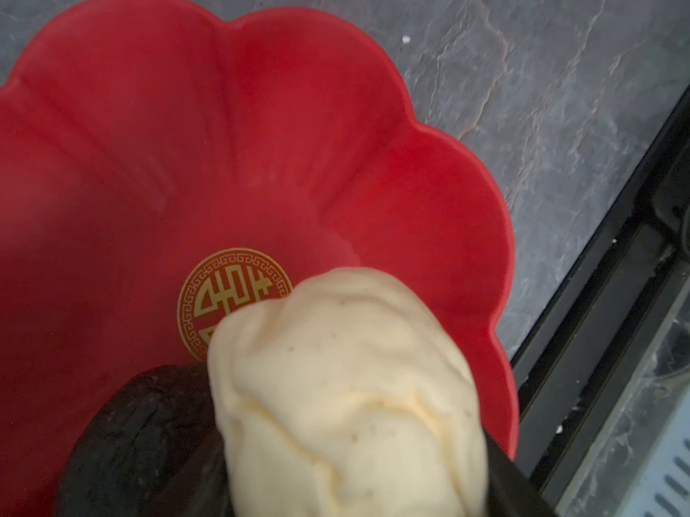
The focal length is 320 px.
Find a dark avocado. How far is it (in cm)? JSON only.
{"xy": [140, 436], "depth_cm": 11.5}
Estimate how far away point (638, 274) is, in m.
0.19
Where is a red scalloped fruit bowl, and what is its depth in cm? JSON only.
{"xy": [140, 140], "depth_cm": 15.6}
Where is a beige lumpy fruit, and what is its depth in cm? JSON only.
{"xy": [341, 391], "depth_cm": 6.3}
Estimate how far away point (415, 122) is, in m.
0.14
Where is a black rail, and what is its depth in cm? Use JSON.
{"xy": [642, 266], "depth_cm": 19.4}
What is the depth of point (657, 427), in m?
0.18
